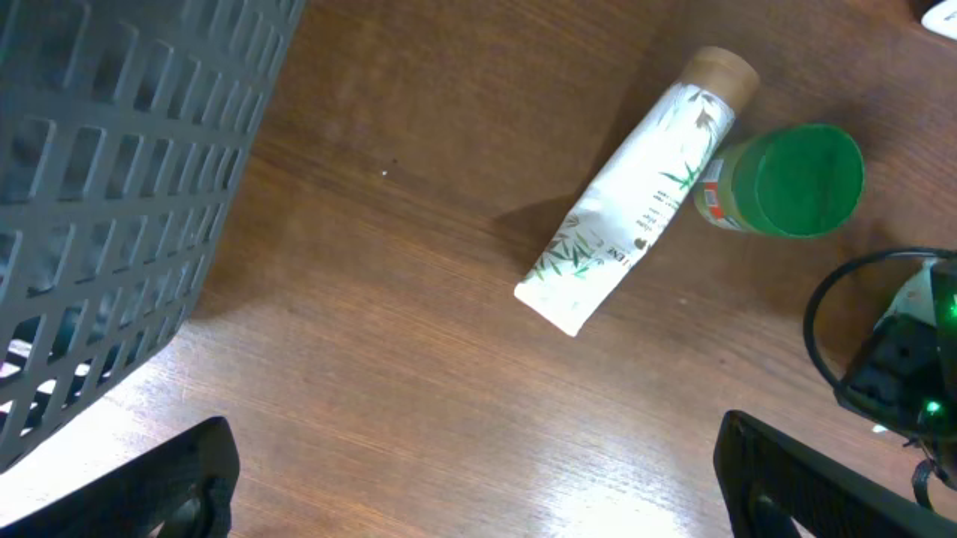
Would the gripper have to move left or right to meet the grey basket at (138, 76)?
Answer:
Left.
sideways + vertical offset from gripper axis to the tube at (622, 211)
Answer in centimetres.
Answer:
9.9 centimetres right / 3.9 centimetres down.
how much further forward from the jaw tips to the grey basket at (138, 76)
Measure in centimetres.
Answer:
11.9 centimetres.
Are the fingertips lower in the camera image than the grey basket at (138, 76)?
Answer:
Yes.
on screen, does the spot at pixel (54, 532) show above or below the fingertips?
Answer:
Below.
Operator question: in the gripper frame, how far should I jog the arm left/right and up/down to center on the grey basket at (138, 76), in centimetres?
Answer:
12.5 centimetres left / 5.8 centimetres up.
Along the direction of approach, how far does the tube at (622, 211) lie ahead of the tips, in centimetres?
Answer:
24.8 centimetres.
